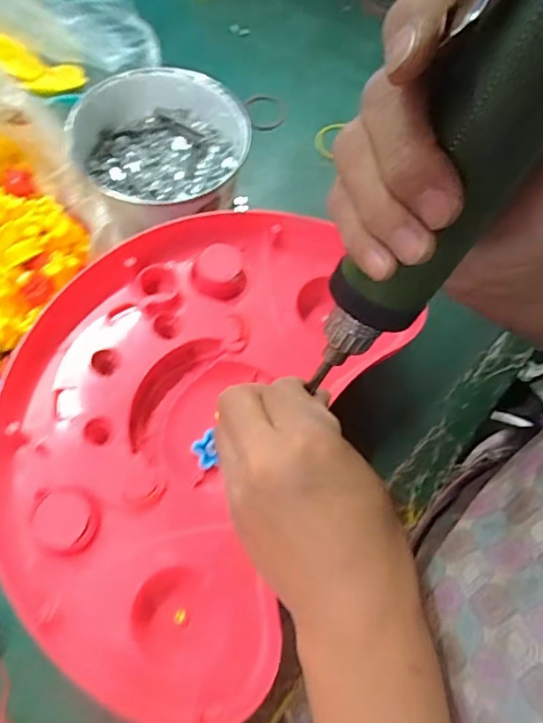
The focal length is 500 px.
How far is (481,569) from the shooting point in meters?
0.221

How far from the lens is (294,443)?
0.213m

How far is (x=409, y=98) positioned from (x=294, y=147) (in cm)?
34.9

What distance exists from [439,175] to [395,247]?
0.026 m

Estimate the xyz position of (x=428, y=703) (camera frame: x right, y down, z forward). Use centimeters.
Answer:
(5.8, 13.1, 18.8)

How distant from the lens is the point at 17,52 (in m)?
0.455

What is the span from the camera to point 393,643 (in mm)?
196

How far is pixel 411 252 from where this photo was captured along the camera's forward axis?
0.195 meters

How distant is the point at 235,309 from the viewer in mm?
371

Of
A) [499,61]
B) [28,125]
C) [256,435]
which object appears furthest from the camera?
[28,125]

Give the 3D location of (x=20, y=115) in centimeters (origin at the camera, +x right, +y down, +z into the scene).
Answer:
(-18.6, -17.9, 36.2)

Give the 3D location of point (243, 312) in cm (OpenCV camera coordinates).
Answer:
(-2.3, -3.4, 37.1)

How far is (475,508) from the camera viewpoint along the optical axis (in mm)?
253

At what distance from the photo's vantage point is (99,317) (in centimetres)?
35.0

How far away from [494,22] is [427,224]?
0.055 metres

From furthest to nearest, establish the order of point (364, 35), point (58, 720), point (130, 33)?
point (364, 35)
point (130, 33)
point (58, 720)

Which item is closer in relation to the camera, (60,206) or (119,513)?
(119,513)

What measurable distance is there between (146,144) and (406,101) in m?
0.343

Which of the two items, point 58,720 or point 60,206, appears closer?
point 58,720

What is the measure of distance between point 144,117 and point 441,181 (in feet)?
1.190

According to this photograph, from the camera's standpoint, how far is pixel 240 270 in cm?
38.3

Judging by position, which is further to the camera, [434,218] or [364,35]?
[364,35]

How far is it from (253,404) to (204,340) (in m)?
0.123
